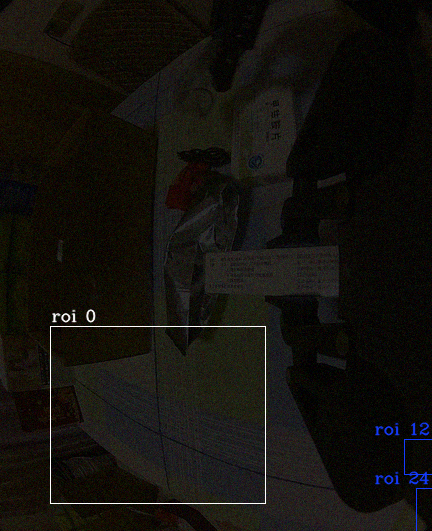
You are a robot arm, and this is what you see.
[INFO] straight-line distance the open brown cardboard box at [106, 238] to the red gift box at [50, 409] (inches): 18.3
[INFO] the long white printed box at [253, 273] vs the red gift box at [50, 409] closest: long white printed box
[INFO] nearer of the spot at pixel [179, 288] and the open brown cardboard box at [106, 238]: spot at pixel [179, 288]
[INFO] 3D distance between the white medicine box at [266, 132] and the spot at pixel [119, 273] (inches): 9.3
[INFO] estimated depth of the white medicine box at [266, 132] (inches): 8.3
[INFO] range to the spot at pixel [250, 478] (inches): 8.4
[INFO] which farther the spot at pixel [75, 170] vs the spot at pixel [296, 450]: spot at pixel [75, 170]
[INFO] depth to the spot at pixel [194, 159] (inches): 11.1
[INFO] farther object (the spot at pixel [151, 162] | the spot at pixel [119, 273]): spot at pixel [151, 162]
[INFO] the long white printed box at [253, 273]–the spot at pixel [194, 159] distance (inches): 8.1
